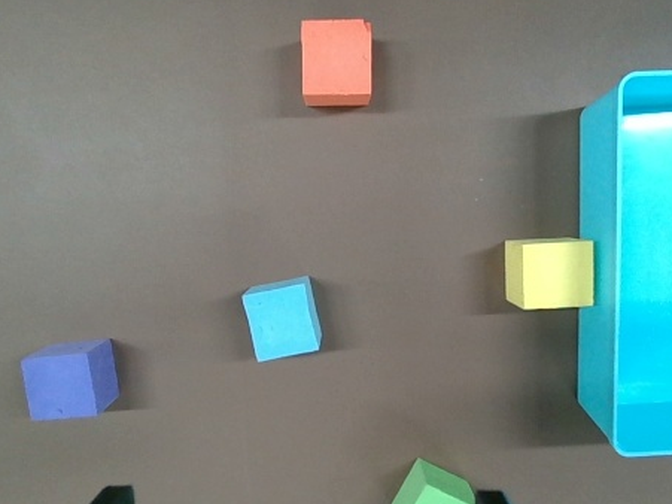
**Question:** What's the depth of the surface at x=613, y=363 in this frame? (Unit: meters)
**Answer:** 0.480

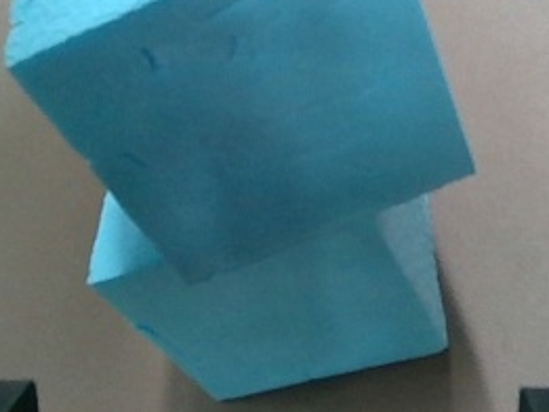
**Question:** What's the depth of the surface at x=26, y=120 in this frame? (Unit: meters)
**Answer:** 0.327

